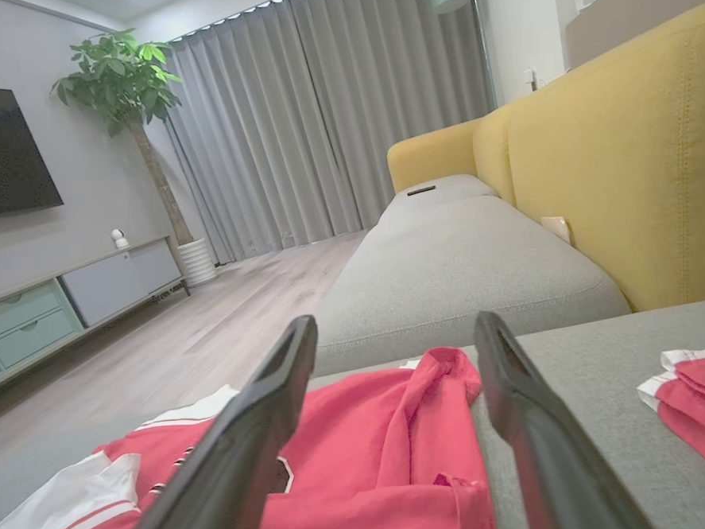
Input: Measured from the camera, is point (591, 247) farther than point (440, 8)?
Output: Nope
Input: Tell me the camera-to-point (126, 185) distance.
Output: Looks like 11.1 ft.
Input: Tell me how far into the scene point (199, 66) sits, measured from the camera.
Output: Somewhere near 12.7 ft.
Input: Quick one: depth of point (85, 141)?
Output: About 10.2 ft from the camera.
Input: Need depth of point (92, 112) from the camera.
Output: Roughly 10.6 ft.
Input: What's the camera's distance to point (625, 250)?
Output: Estimated at 1.9 ft.
